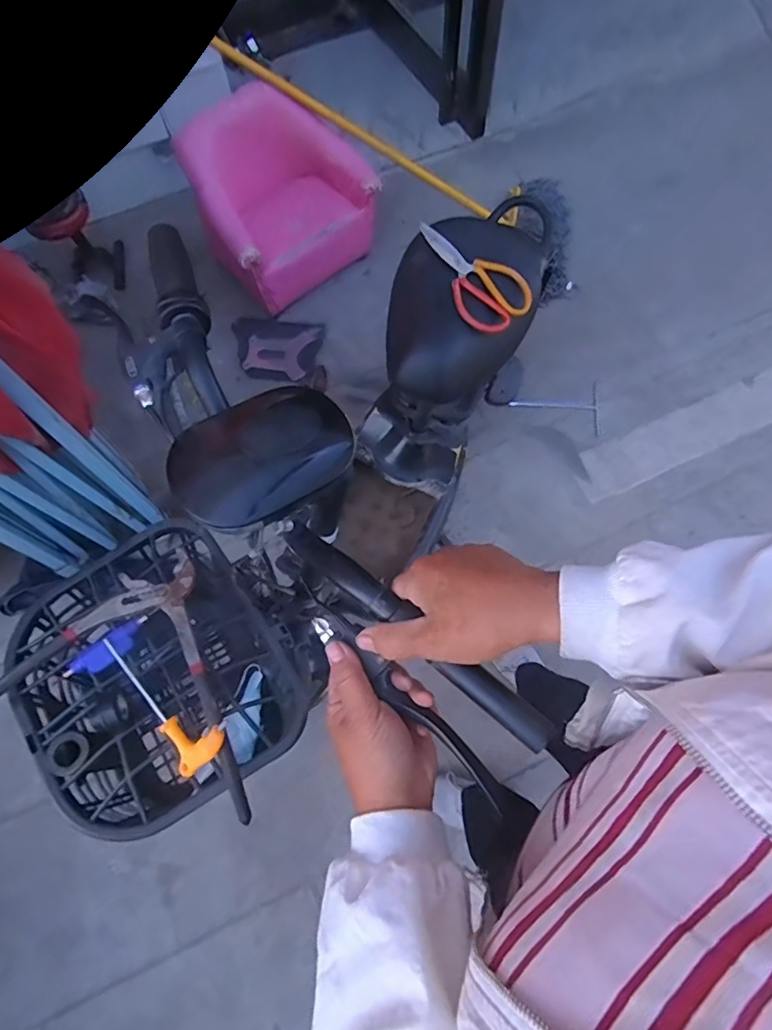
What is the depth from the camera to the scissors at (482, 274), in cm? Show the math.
Opposite edges: (421, 233), (532, 291)
True size across the view ≈ 18.3 cm
Apparent size = √((532 − 421)² + (291 − 233)²) = 125 px
Focal length ≈ 540 px
Depth = focal length × true size ÷ apparent size = 540 × 18.3 ÷ 125 = 79.1 cm
